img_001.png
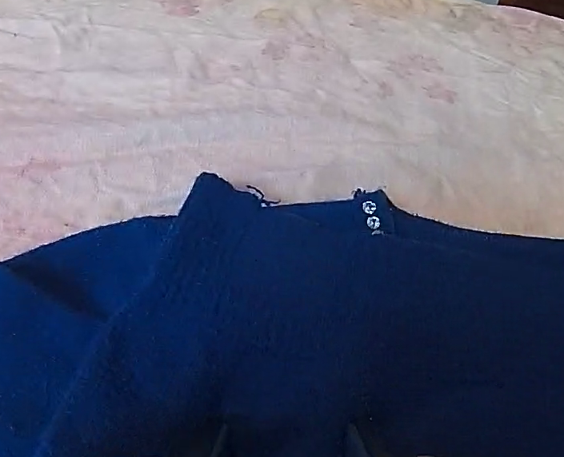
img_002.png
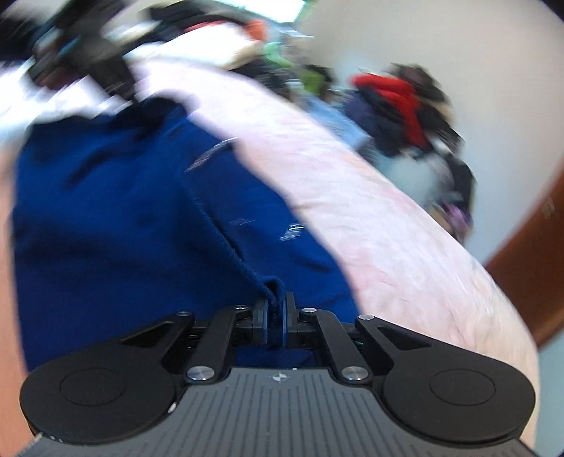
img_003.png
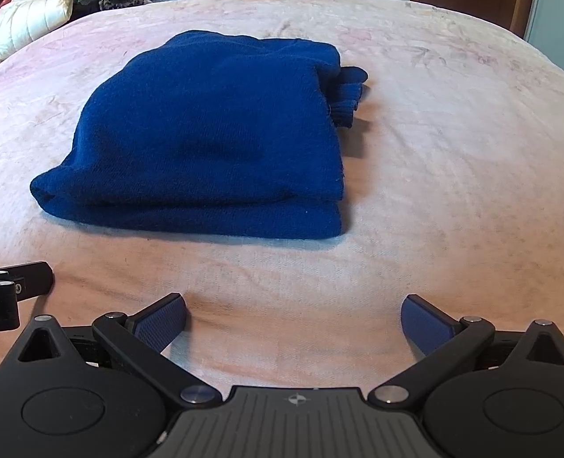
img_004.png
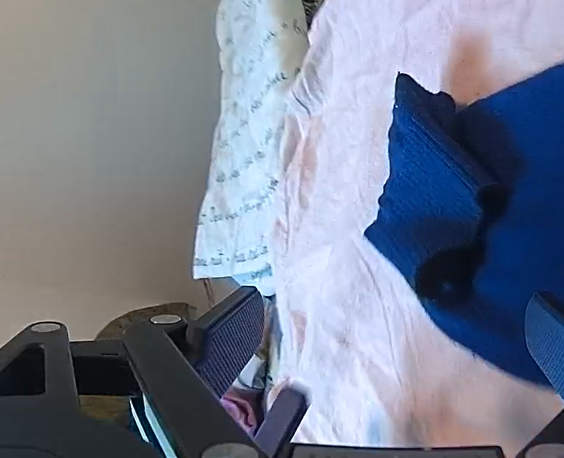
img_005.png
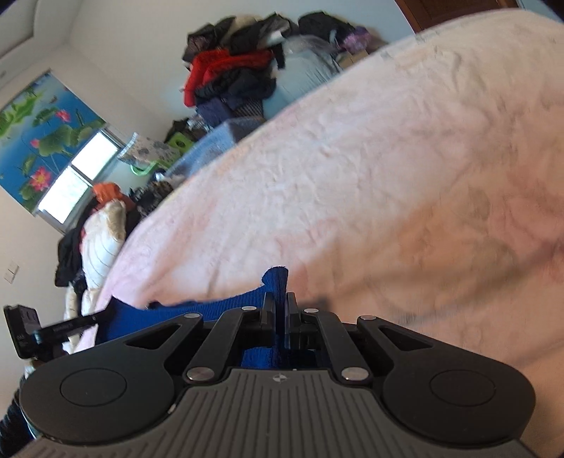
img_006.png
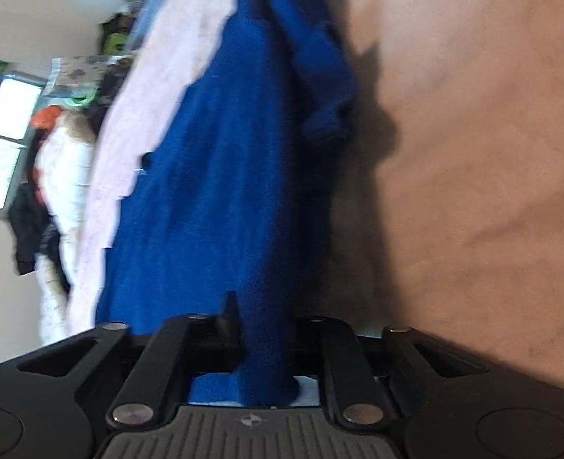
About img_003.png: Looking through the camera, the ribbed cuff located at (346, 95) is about 223 millimeters away.
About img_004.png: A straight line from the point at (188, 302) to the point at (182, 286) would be 75 millimeters long.
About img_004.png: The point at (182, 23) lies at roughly 1848 millimeters from the camera.
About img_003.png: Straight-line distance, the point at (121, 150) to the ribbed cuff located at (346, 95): 160 millimeters.
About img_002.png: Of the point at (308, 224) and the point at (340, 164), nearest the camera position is the point at (308, 224).
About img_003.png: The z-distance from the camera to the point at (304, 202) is 169 millimeters.
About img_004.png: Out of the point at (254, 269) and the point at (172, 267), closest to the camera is the point at (254, 269).
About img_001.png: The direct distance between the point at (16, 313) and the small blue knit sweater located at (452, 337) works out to 135 millimeters.
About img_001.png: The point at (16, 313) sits 168 millimeters from the camera.
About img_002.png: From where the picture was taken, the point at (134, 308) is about 135 millimeters away.
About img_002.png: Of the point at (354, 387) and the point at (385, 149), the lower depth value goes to the point at (354, 387).
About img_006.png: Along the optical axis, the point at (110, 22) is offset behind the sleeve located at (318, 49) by 2333 millimeters.
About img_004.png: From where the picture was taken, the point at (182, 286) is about 2250 millimeters away.
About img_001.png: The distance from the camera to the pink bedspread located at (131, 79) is 309 millimeters.
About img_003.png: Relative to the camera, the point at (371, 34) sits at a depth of 416 millimeters.
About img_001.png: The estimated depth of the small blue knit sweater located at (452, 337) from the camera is 180 millimeters.
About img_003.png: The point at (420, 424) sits 48 millimeters from the camera.
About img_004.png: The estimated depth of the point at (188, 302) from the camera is 2270 millimeters.
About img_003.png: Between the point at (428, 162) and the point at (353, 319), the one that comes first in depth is the point at (353, 319).
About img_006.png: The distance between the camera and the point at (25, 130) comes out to 2262 millimeters.
